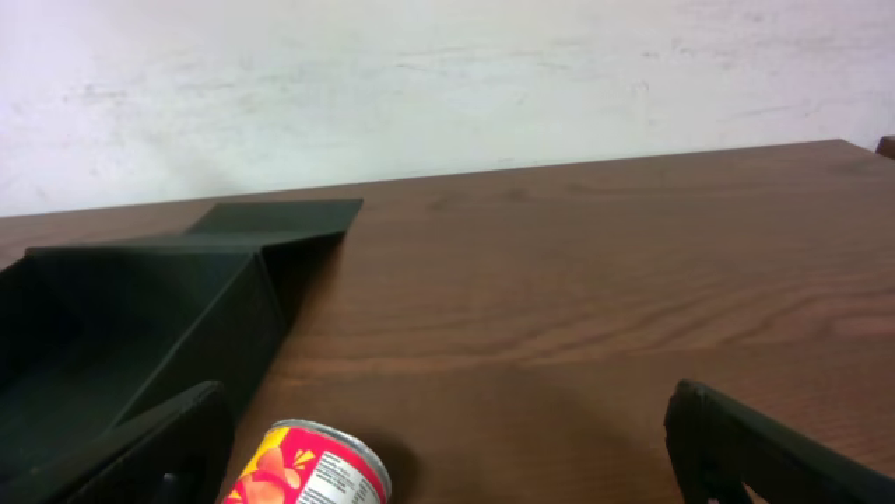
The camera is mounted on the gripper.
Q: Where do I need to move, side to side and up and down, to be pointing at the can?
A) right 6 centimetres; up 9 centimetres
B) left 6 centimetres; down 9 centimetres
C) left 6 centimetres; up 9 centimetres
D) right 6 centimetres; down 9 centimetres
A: B
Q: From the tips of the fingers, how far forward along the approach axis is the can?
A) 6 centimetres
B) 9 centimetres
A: A
